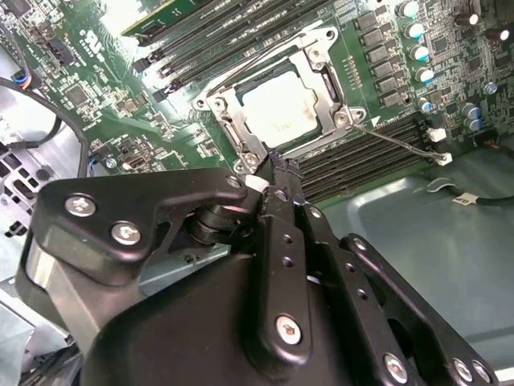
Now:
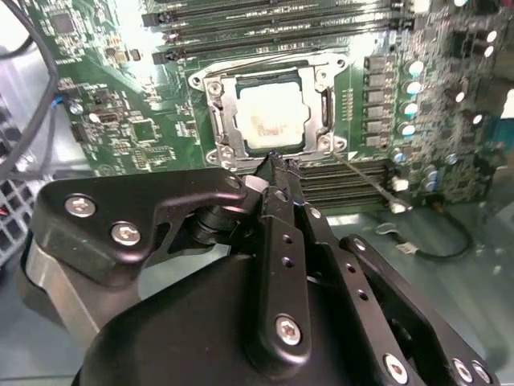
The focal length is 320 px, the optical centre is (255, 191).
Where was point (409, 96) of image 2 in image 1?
[416, 40]
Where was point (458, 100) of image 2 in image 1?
[473, 23]
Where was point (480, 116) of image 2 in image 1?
[506, 30]
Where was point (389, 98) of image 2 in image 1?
[395, 50]
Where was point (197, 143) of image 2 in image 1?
[222, 159]
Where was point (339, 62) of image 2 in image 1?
[328, 34]
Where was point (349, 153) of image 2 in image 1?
[373, 120]
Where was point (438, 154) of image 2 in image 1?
[473, 88]
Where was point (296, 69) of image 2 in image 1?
[287, 58]
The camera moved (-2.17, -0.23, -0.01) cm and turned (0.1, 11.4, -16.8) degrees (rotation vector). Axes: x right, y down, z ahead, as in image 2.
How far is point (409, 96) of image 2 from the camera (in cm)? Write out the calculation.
Same point in image 1: (416, 40)
Lens distortion: small
With the camera's turn undone = (416, 40) rotated by (-0.1, -11.4, 16.8) degrees = (376, 93)
Disparity in x = 376 − 409 = -33 px
Pixels from centre = 376 − 255 = 121 px
Depth = (focal length × move right − pixels from centre × move ahead) / disparity = (320 × (-2.17) − 121 × (-0.01)) / (-33) = (-694.4 − (-1.21)) / (-33) = -693.19 / (-33) = 21.0 cm
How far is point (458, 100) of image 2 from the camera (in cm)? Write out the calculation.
Same point in image 1: (473, 23)
Lens distortion: small
With the camera's turn undone = (473, 23) rotated by (-0.1, -11.4, 16.8) degrees = (423, 96)
Disparity in x = 423 − 458 = -35 px
Pixels from centre = 423 − 255 = 168 px
Depth = (focal length × move right − pixels from centre × move ahead) / disparity = (320 × (-2.17) − 168 × (-0.01)) / (-35) = (-694.4 − (-1.68)) / (-35) = -692.72 / (-35) = 19.8 cm
